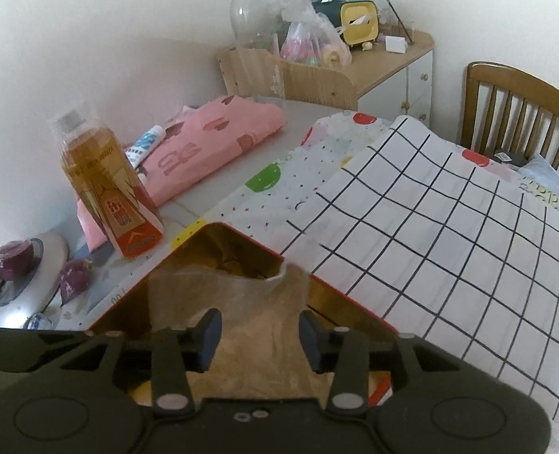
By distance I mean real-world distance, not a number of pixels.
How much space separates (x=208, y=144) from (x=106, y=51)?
0.313m

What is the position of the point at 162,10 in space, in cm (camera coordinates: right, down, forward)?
(-23.7, -46.9, 47.2)

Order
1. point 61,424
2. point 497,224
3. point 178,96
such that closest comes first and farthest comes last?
point 61,424, point 497,224, point 178,96

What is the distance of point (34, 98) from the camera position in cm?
36.4

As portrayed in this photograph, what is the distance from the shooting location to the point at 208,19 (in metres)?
0.559

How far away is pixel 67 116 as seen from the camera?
0.214m

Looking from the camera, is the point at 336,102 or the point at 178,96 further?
the point at 178,96

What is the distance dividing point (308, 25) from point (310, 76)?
0.134m

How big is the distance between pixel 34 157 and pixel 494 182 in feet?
2.455

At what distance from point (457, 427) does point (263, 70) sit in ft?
2.020

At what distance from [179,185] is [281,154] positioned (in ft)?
0.497

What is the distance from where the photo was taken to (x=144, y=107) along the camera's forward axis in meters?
0.553

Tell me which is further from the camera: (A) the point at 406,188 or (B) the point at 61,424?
(A) the point at 406,188

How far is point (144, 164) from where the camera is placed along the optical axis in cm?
47.3

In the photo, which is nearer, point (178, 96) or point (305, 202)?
point (305, 202)

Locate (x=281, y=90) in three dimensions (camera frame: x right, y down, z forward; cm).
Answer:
(0.6, -26.4, 53.3)

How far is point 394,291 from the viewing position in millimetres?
244

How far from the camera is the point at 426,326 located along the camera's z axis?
0.215 m

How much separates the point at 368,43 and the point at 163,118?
0.579m

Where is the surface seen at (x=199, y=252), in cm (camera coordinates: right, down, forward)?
(-6.9, 2.2, 25.1)

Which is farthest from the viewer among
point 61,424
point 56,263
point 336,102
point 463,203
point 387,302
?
point 336,102

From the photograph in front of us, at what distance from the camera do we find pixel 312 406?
0.054 m

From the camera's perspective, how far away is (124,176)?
0.274 m
